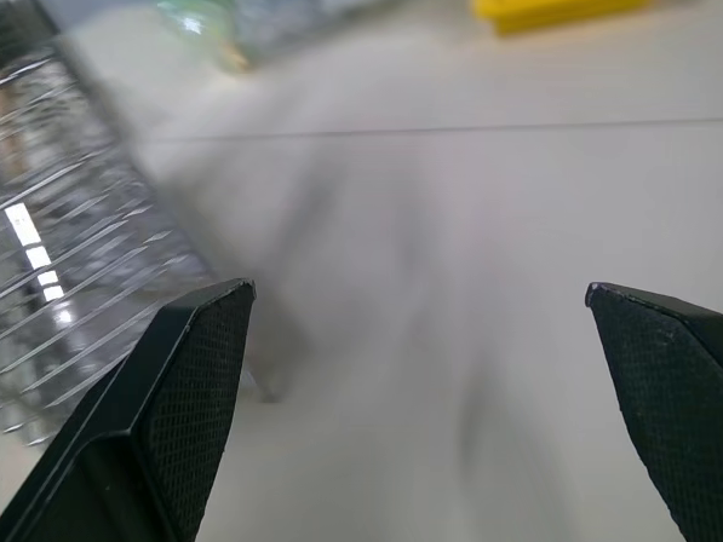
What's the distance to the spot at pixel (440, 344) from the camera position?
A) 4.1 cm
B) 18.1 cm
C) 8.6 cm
B)
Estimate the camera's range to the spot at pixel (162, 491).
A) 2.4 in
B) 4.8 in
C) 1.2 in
A)
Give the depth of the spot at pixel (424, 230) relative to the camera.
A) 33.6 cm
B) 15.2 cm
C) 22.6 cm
C)
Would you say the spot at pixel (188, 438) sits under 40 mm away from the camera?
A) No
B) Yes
A)
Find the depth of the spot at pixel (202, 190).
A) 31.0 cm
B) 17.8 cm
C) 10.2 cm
A)
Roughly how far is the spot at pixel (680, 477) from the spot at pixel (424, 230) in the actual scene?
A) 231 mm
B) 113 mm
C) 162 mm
C)
